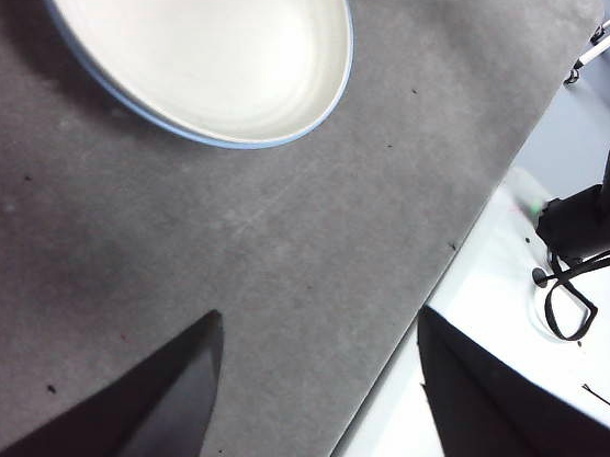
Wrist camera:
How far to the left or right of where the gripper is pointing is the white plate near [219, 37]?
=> 7 cm to the left
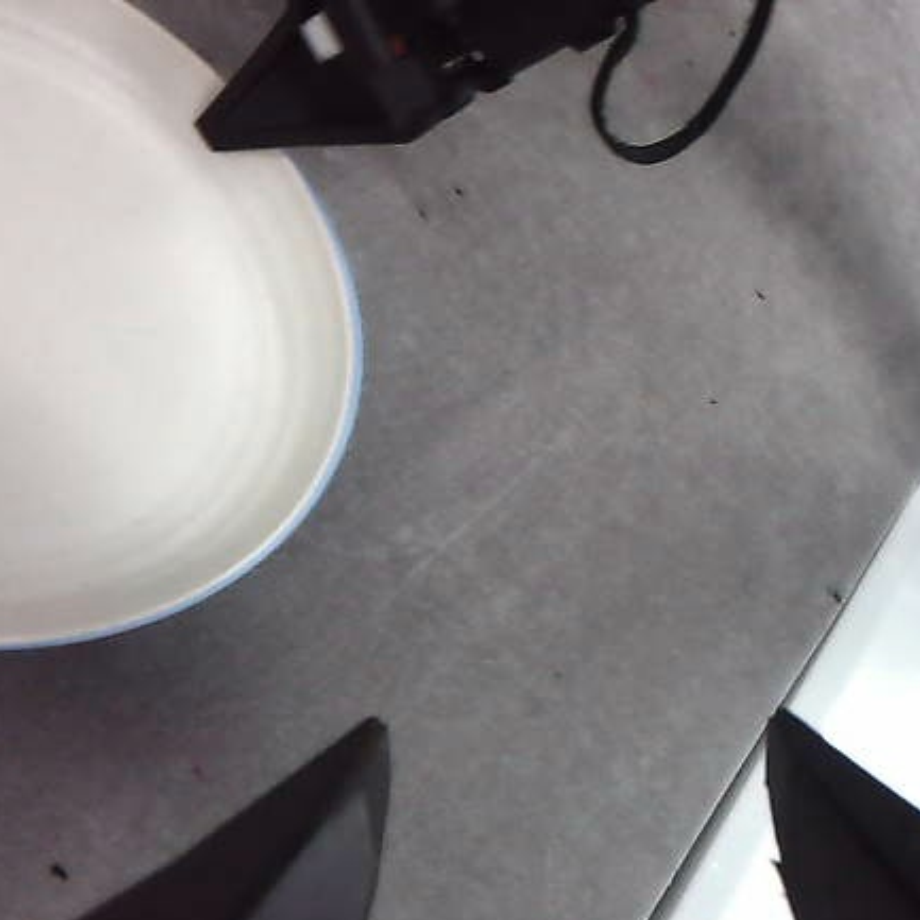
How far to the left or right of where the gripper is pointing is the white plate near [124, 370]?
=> 14 cm to the left
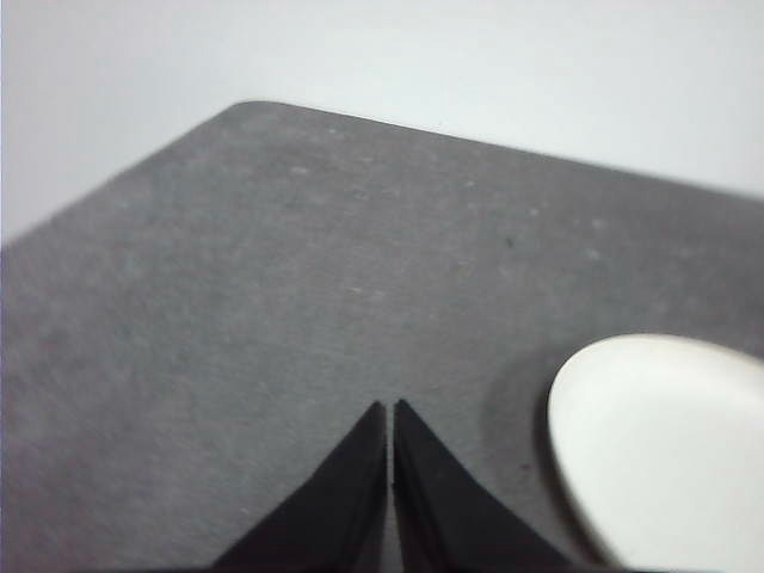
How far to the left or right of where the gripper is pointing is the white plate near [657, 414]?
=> 15 cm to the right
